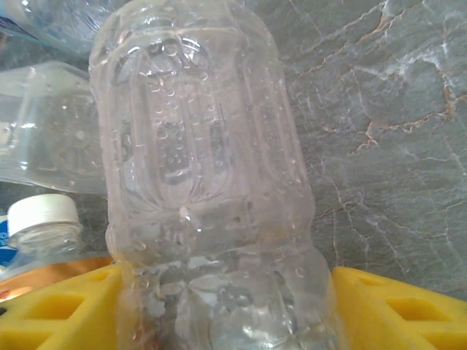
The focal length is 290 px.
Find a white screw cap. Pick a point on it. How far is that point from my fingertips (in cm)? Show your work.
Where the fingertips would meet: pixel (237, 279), depth ≈ 9.3 cm
White screw cap: pixel (44, 214), depth ≈ 13.2 cm
Forward = object depth − fingertip depth = 13.2 − 9.3 = 3.9 cm
Right of the fingertips ≈ -9.1 cm
Down from the fingertips ≈ -1.5 cm
Distance = √(forward² + right² + down²) = √(3.9² + (-9.1)² + (-1.5)²) = 10.0 cm
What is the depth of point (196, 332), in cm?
7.2
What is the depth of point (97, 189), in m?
0.149
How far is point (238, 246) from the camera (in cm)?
7.7
